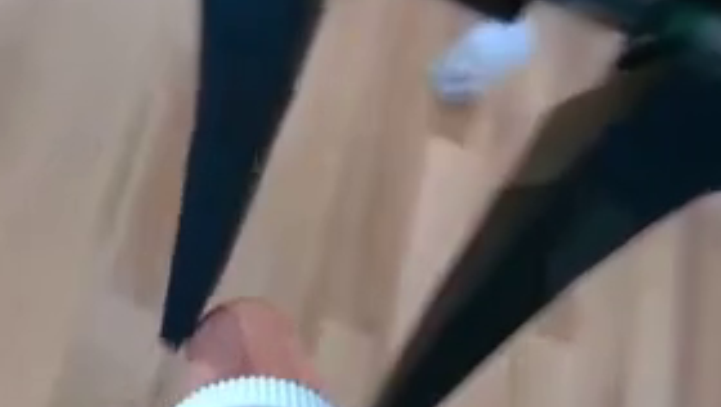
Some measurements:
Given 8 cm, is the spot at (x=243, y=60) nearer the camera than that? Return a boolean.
False
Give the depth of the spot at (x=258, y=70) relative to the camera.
~13.5 cm.
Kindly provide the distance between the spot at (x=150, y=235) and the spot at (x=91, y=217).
~2.1 cm.
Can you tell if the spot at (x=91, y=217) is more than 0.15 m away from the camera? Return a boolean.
True
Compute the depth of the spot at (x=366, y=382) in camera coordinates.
~47.3 cm.
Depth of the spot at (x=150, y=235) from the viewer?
~27.2 cm.
